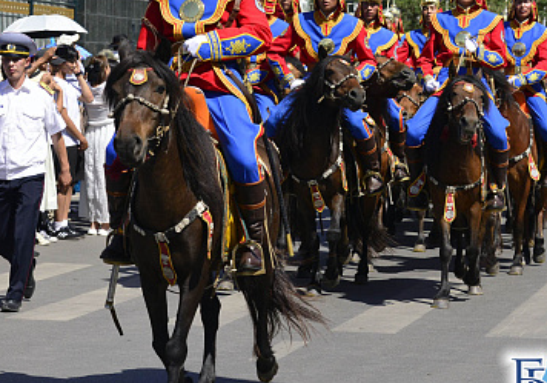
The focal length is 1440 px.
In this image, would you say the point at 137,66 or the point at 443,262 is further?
the point at 443,262

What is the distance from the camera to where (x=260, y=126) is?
28.1ft

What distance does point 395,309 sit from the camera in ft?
39.4

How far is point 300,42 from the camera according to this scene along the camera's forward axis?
14.3 metres

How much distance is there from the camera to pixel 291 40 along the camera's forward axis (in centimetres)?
1448

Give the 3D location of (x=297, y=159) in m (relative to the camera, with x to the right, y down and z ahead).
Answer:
(0.21, -0.29, 12.84)

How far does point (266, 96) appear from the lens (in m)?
14.8

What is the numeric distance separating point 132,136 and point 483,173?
20.3ft

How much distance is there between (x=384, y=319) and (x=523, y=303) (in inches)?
56.1

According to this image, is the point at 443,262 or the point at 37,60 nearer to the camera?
the point at 443,262

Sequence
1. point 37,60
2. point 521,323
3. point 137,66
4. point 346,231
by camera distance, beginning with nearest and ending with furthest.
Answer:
point 137,66
point 521,323
point 346,231
point 37,60

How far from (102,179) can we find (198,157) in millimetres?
10148

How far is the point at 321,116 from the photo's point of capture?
495 inches

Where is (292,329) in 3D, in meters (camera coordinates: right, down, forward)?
(0.15, 1.08, 11.33)

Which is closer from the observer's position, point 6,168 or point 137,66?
point 137,66

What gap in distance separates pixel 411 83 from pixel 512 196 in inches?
83.7

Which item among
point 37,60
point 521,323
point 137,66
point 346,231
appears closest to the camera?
point 137,66

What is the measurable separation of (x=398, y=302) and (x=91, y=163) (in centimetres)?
667

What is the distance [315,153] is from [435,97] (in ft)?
4.32

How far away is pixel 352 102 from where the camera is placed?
11760 millimetres

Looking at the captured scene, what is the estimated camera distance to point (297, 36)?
14259mm

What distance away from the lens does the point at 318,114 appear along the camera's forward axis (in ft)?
41.2

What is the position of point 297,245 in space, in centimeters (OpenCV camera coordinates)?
(28, 63, 1694)
